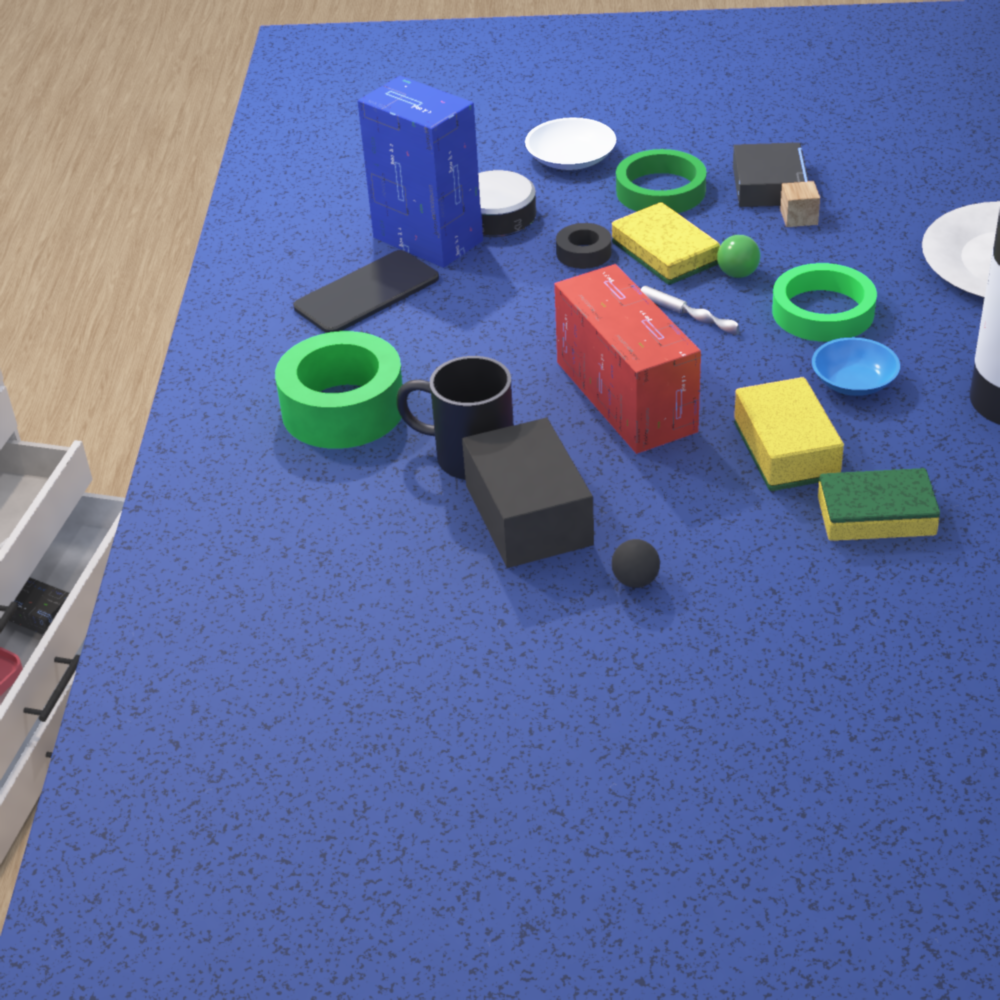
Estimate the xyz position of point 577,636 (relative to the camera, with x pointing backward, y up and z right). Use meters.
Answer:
(-1.378, -0.109, 0.062)

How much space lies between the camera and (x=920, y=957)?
1141 millimetres

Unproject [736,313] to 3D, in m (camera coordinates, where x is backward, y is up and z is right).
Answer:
(-1.699, 0.183, 0.232)

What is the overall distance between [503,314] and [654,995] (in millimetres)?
783

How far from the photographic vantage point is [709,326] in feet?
5.527

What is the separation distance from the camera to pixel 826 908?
3.849ft

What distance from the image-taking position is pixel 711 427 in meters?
1.567

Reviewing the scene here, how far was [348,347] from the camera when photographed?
161.4 cm

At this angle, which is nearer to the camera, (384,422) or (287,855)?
(287,855)

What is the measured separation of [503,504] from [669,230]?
0.481 metres

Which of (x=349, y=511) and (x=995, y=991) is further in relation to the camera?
(x=349, y=511)

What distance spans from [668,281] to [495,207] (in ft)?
0.670

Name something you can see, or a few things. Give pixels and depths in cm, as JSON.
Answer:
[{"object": "block", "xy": [800, 204], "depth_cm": 179.2}]

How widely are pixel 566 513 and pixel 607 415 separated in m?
0.183

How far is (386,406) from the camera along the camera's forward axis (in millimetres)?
1567

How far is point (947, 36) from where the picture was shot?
2.112 meters

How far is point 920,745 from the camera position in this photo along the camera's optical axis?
127.6 centimetres

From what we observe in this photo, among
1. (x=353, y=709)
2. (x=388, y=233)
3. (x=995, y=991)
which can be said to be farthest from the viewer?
(x=388, y=233)
